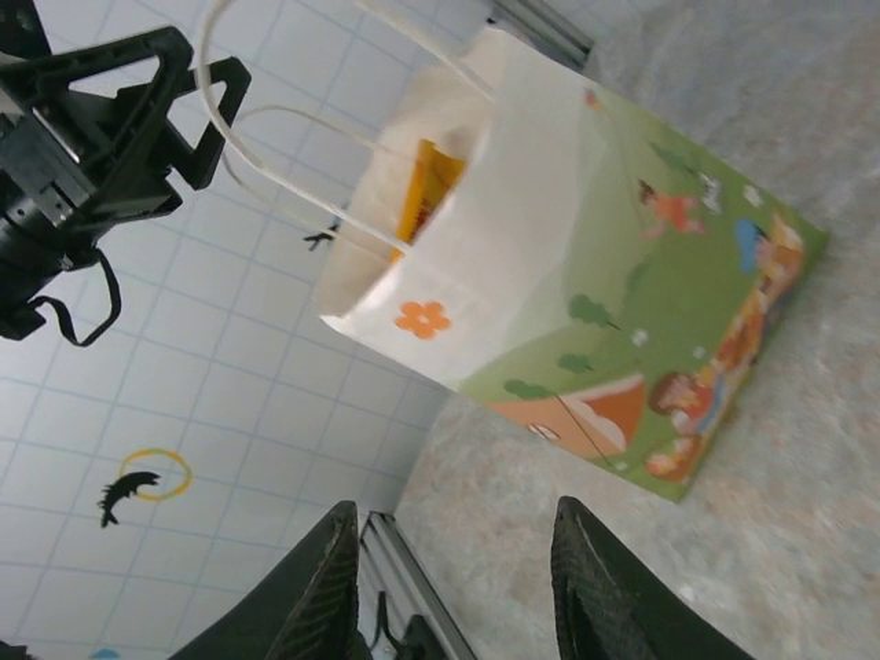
1. Dragging the bag @ <600, 281> to the right in the image: away from the centre or toward the centre?
Away from the centre
2. If you were moving the bag @ <600, 281> instead, would you move it left or right, as the camera sees it, to put it dead centre?
Left
